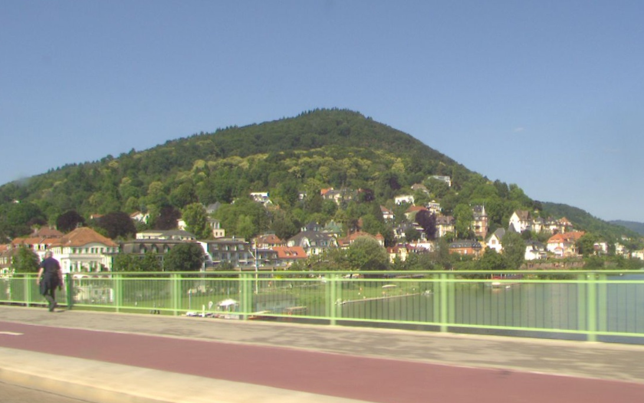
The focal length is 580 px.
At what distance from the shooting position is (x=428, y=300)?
9.86 meters

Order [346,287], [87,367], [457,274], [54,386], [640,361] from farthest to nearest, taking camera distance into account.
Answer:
1. [346,287]
2. [457,274]
3. [87,367]
4. [54,386]
5. [640,361]

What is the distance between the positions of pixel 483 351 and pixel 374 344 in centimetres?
176

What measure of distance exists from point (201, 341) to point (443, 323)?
415 cm

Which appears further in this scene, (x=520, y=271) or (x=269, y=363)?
(x=520, y=271)

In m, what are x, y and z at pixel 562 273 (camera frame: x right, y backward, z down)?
(3.70, -8.52, 1.04)

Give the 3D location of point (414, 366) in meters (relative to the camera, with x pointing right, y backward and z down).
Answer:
(1.17, -7.03, 1.99)

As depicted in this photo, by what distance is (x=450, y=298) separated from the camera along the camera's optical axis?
378 inches

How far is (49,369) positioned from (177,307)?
6593 mm

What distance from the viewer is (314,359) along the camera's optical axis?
782 centimetres

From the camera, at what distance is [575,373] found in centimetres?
624

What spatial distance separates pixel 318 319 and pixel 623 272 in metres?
5.92

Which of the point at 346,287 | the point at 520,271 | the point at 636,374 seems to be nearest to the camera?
the point at 636,374

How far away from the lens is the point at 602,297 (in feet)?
26.5

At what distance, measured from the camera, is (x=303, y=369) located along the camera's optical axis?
23.4ft

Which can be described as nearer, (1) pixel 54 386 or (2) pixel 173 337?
(1) pixel 54 386

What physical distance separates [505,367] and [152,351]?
540cm

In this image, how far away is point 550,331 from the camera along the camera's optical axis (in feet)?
28.2

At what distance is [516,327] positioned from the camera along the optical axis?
8.88 metres

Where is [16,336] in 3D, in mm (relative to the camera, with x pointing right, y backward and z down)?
(-5774, -11479, 2506)

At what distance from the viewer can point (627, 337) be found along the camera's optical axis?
306 inches

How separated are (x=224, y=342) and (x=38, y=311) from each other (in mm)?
9848
